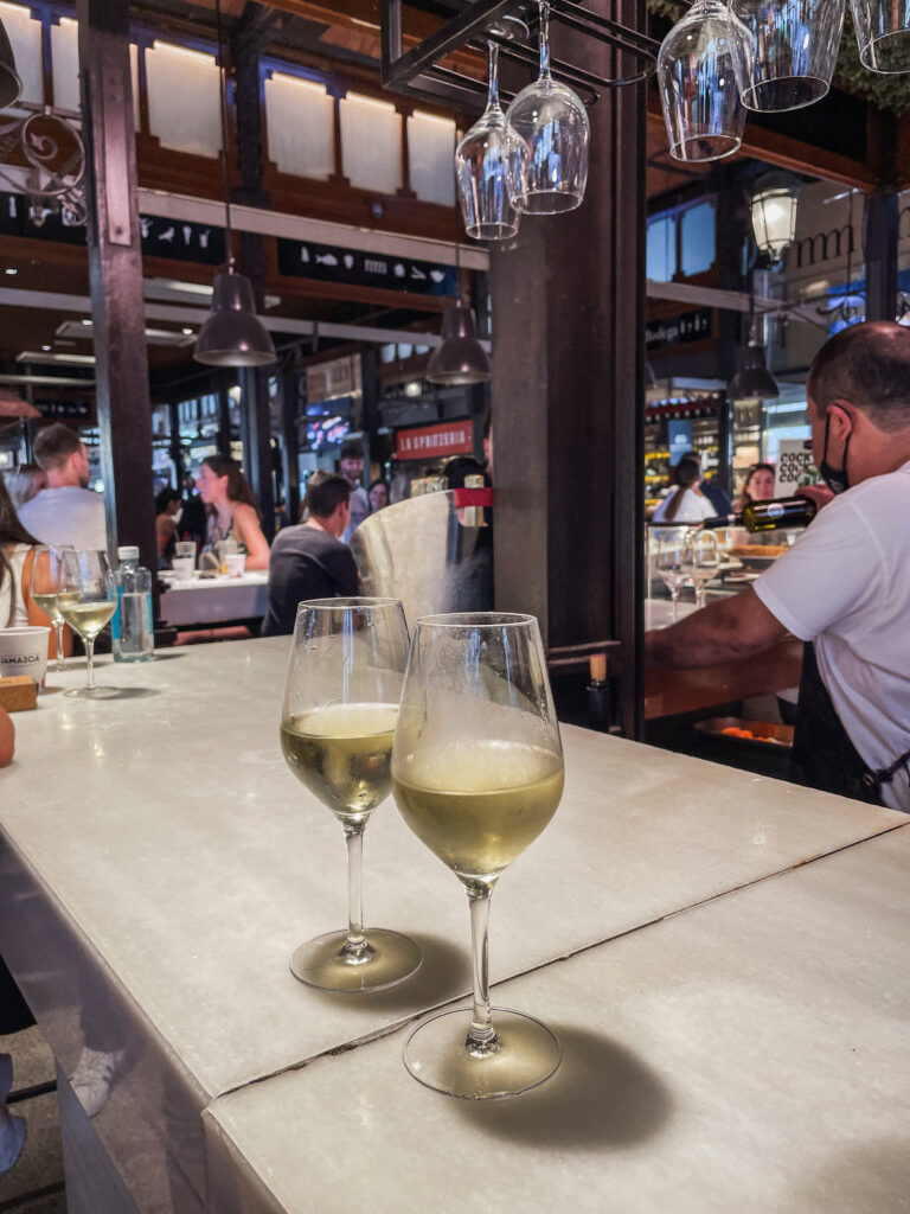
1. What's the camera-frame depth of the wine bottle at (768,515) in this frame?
2.70 meters
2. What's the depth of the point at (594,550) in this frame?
2.32 meters
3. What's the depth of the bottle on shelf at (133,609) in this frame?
2.23 meters
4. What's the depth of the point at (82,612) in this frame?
1.92 meters
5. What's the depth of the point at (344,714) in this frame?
1.13 meters
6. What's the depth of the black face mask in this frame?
2.28 meters
